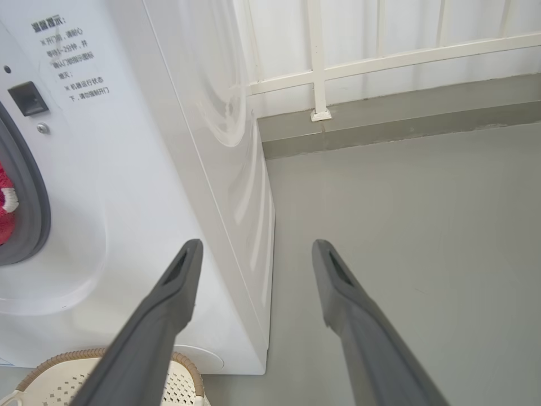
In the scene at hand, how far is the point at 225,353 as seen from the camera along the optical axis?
0.387 meters

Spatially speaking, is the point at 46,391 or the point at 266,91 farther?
the point at 266,91

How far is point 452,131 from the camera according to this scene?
917 mm

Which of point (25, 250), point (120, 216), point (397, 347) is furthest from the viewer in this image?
point (25, 250)

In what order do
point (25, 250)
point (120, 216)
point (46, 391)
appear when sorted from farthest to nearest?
point (46, 391), point (25, 250), point (120, 216)

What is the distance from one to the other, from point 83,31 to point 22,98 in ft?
0.288

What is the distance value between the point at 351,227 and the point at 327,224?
58 mm

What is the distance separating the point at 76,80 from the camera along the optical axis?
0.160m

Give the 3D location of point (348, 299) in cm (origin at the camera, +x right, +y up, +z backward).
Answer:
(2.0, -2.6, -7.5)

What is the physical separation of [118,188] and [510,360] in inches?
22.25

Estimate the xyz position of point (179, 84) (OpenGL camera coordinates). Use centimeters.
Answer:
(-7.4, 9.6, -21.6)

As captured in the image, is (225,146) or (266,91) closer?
(225,146)

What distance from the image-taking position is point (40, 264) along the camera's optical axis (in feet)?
1.003

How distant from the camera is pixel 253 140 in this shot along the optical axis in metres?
0.519

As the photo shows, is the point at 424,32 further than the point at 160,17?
Yes

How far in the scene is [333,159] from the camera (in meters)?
0.920

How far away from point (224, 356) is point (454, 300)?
0.404 meters

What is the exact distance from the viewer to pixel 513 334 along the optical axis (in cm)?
43.8

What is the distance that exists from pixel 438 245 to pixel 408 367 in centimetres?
62.4

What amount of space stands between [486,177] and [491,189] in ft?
0.170

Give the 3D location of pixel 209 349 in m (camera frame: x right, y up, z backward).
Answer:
(-0.087, -0.209, -0.383)

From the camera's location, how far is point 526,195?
0.657 m

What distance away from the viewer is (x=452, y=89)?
3.347ft
